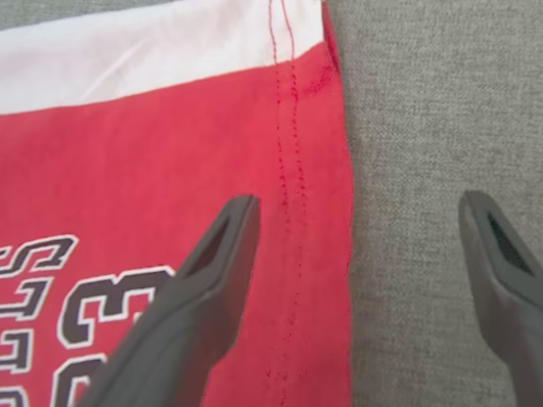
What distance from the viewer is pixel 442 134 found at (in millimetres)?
128

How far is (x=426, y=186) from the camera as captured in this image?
0.125m

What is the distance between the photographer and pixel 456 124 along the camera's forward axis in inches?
5.00

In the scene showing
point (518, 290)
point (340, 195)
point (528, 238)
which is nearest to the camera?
point (518, 290)

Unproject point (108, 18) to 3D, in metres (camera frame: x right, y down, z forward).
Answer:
(-0.054, -0.062, 0.182)

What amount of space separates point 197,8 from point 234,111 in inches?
1.69

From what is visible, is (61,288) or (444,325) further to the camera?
(61,288)

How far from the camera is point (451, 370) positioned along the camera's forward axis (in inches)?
4.37

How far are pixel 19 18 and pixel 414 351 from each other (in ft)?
0.625

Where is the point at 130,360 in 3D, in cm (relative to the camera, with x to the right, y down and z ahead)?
(-1.9, 2.2, 7.7)

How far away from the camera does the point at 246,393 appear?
122 millimetres

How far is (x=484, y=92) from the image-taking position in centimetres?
12.7

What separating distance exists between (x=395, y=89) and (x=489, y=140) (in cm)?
3.1

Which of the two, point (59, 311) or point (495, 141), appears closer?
point (495, 141)

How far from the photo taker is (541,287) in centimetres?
7.6

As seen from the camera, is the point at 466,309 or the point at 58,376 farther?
the point at 58,376

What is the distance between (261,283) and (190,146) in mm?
47

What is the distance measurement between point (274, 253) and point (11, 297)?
0.072m

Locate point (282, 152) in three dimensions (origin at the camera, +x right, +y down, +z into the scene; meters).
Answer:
(0.003, -0.014, 0.141)

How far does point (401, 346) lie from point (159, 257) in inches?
2.64

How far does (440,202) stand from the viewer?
12.3 cm

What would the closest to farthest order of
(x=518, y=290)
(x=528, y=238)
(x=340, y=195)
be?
(x=518, y=290), (x=528, y=238), (x=340, y=195)

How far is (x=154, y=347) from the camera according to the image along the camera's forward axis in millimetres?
79
